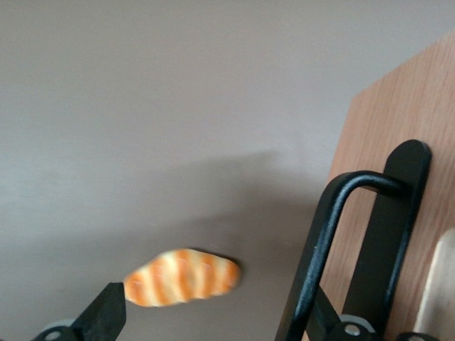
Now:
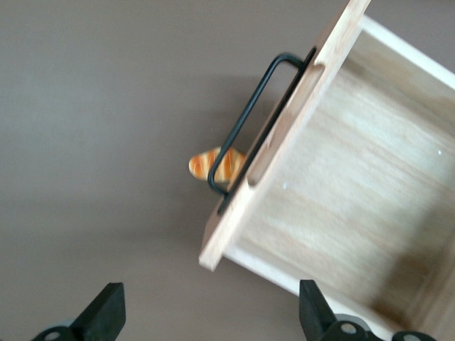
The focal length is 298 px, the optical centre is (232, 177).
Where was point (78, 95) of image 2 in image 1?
out of view
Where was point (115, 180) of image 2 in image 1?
[10, 338]
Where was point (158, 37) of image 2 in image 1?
[48, 104]
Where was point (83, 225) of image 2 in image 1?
out of view
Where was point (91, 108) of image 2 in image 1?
out of view
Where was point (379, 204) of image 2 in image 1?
out of view
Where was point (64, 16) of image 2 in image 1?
out of view
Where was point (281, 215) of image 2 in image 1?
out of view
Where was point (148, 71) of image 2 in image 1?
[40, 157]
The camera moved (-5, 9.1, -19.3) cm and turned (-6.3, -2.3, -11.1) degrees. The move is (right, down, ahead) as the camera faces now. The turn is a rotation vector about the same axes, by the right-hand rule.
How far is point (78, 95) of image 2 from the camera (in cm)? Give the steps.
Match in image 1: out of view, so can't triangulate
Estimated depth ~ 55.0 cm
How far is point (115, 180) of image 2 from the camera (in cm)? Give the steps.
Match in image 1: (10, 338)
Lens distortion: small
Without the rotation = (10, 338) rotated by (6.3, 2.3, 11.1) degrees = (15, 254)
Disparity in x = 15 - 115 = -100 px
Pixels from centre = 15 - 232 = -217 px
Depth = (focal length * move right - pixels from centre * move ahead) / disparity = (298 * (-5) - (-217) * (-19.3)) / (-100) = (-1490 - 4188.1) / (-100) = -5678.1 / (-100) = 56.8 cm
